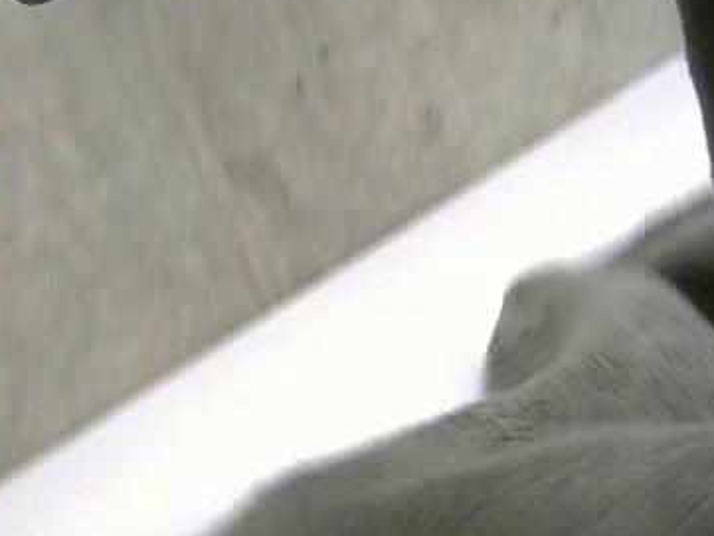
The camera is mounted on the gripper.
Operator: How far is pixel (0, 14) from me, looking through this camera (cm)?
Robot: 50.9 cm
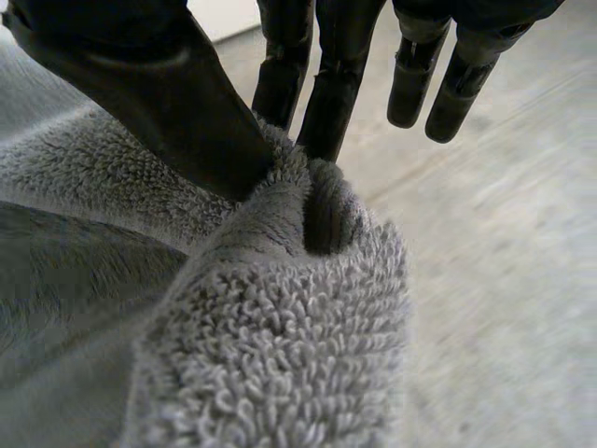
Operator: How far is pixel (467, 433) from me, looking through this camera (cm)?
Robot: 51.8 cm
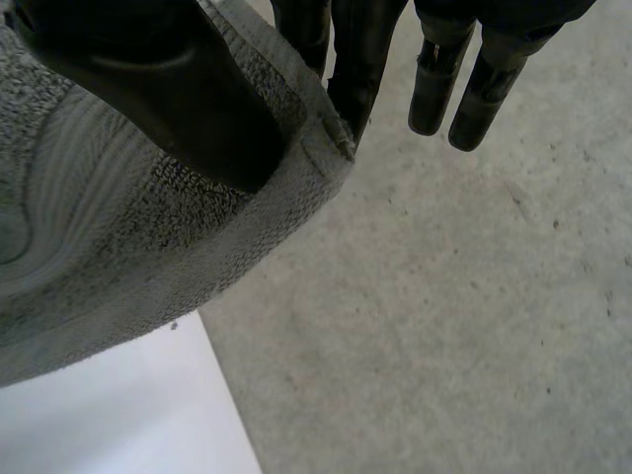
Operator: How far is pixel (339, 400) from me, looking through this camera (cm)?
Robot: 63.1 cm
